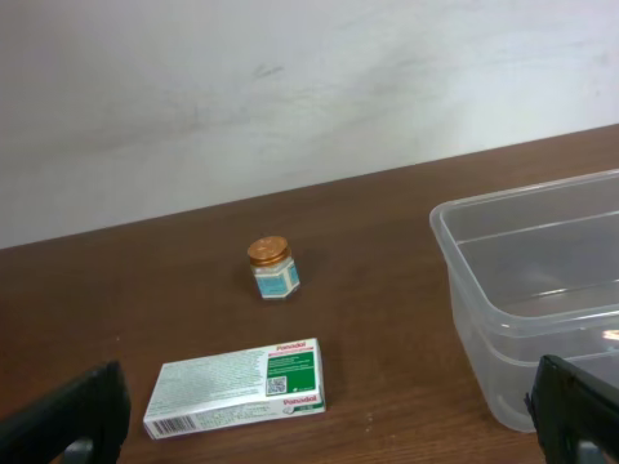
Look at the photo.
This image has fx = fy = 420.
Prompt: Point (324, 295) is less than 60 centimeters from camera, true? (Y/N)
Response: Y

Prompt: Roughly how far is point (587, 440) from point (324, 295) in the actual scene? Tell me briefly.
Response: Somewhere around 33.2 centimeters.

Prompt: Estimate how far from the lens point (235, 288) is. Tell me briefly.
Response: Close to 44.6 centimeters.

